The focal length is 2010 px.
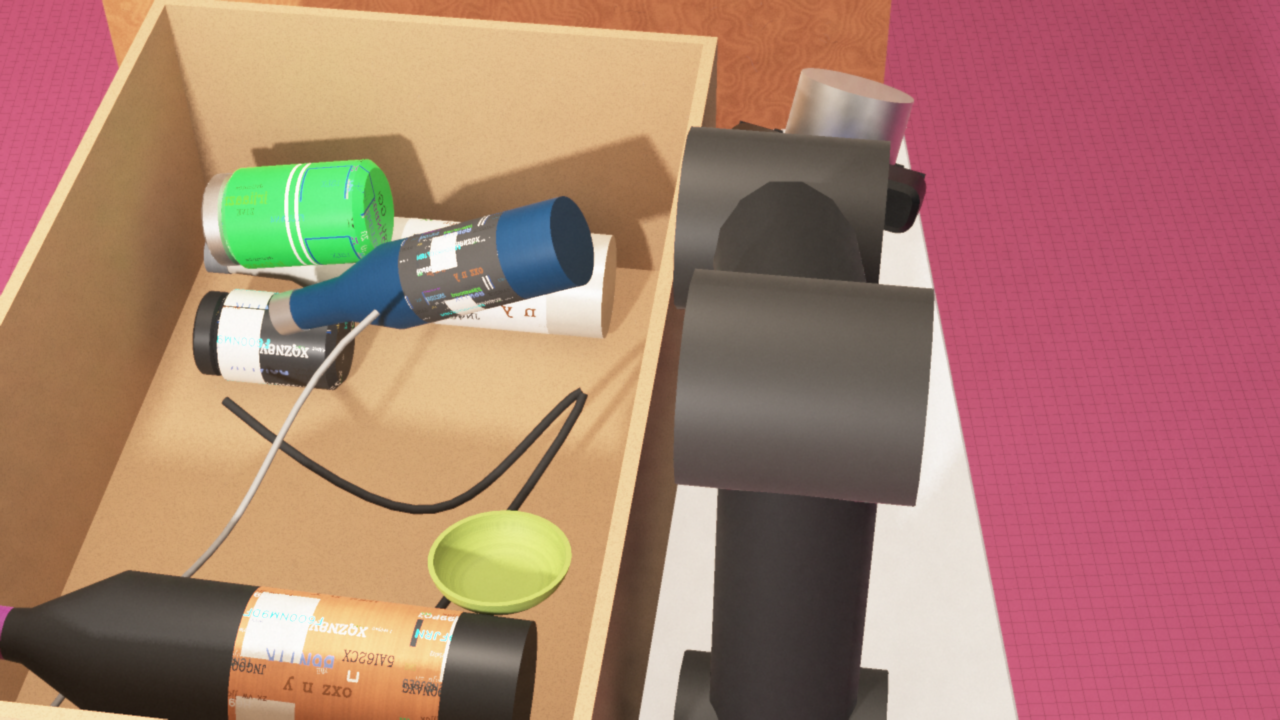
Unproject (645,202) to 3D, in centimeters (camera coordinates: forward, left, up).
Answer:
(148.9, -0.4, 11.7)

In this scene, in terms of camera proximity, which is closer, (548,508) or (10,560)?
(10,560)

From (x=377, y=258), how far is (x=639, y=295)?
252mm

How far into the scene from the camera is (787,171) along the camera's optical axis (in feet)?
3.629

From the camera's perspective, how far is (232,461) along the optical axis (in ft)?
4.615

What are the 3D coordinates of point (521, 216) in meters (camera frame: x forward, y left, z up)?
(1.295, 0.076, 0.092)

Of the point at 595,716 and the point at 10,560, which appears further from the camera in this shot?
the point at 10,560

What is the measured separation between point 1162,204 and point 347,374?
1.382m

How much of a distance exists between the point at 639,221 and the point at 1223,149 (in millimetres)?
1326

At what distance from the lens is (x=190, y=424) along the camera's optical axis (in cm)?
143.2

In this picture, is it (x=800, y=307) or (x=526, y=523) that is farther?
(x=526, y=523)

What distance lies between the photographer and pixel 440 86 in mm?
1438

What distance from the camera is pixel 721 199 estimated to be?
1104 mm

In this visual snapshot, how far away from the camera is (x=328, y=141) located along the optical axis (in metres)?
1.490

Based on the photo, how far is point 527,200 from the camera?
150.4 cm

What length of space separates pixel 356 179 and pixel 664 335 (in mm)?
308

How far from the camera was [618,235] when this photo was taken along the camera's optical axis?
151.7 cm
